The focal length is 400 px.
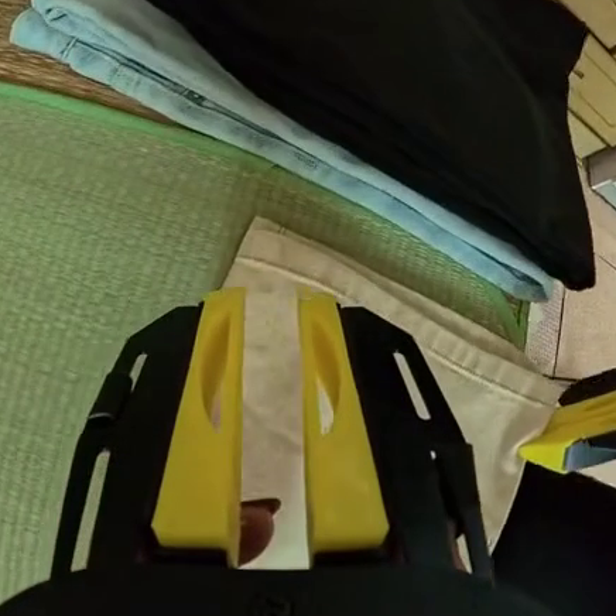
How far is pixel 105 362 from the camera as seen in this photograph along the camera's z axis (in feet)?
0.943

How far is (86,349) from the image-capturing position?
285 millimetres

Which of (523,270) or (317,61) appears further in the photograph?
(523,270)

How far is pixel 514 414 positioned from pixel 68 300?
443 millimetres

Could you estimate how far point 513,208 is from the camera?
12.43 inches

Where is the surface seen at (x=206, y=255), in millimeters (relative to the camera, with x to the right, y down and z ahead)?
(-84, -45, 322)

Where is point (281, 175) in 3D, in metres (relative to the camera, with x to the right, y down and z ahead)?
(-0.022, -0.120, 0.348)

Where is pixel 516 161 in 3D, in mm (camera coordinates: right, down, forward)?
(190, -131, 319)

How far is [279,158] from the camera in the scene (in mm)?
340

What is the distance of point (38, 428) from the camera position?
0.867ft

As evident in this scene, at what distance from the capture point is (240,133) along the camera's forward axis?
0.328m

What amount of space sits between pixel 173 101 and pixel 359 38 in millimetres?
169

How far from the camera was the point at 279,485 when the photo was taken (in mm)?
314

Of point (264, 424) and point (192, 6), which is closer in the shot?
point (192, 6)

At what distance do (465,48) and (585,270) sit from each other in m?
0.247

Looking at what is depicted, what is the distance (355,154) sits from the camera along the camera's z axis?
0.315 m

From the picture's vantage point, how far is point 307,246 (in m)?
0.345

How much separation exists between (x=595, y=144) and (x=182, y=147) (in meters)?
2.193

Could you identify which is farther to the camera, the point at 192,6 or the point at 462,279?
the point at 462,279

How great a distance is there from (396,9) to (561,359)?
162.8 cm

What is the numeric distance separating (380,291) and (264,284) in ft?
0.346
